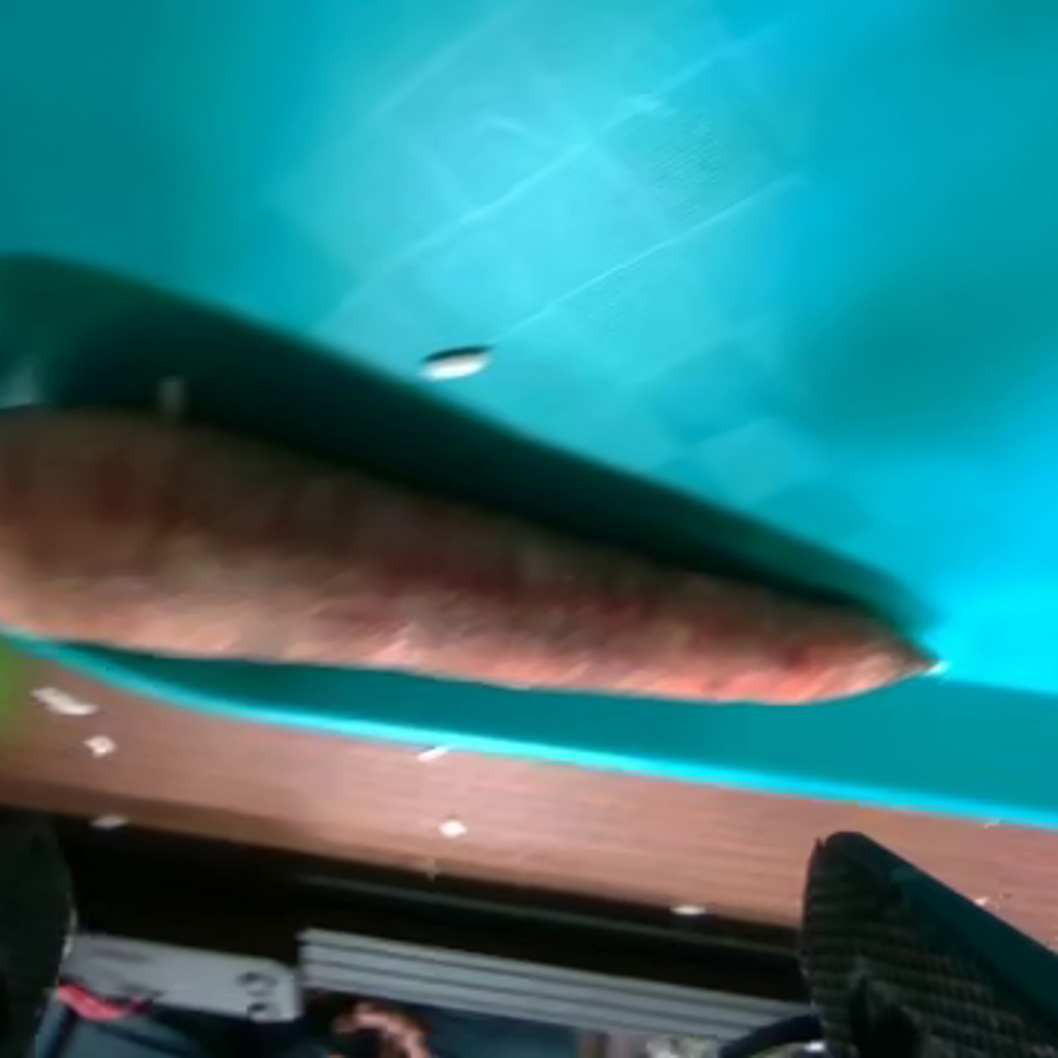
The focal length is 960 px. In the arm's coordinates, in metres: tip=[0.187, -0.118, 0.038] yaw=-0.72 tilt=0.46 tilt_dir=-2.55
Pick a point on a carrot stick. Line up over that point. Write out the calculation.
Carrot stick: pixel (374, 574)
Spot straight below the gripper: (461, 646)
Error right in the picture ≈ -0.011 m
Error up in the picture ≈ 0.009 m
Picture right, in the arm's axes = (cos(yaw), sin(yaw)) = (cos(-0.72), sin(-0.72)) = (0.752, -0.659)
Picture up, in the arm's axes = (-sin(yaw), cos(yaw)) = (0.659, 0.752)
Move = error right × picture right + error up × picture up = -0.011 × (0.752, -0.659) + 0.009 × (0.659, 0.752) = (-0.002, 0.014) m
New position = tip + move = (0.187, -0.118) + (-0.002, 0.014) = (0.185, -0.104) m
Length of the move = √((-0.002)² + 0.014²) = 0.014 m
Lined up already (within 0.02 m)? 0.014 < 0.02, so yes
